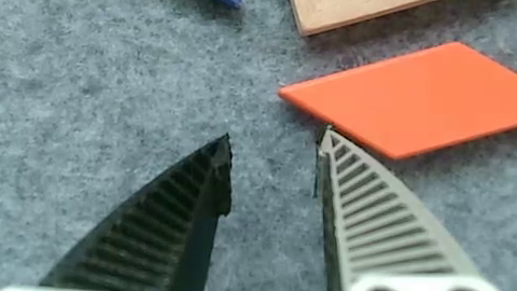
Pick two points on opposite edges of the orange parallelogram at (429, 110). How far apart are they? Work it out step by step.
Actual size ≈ 2.5 cm
Edges: (414, 53), (439, 148)
Size in the image = √((439 − 414)² + (148 − 53)²) = 98 px
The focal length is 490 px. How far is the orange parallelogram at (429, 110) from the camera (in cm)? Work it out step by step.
Distance from the camera = focal length × actual size / size in the image = 490 × 2.5 / 98 = 12.5 cm
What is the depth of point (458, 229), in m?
0.130
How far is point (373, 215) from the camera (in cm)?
9.3
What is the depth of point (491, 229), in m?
0.129
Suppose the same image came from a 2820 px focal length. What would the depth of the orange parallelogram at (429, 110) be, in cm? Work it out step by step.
Distance from the camera = focal length × actual size / size in the image = 2820 × 2.5 / 98 = 71.9 cm
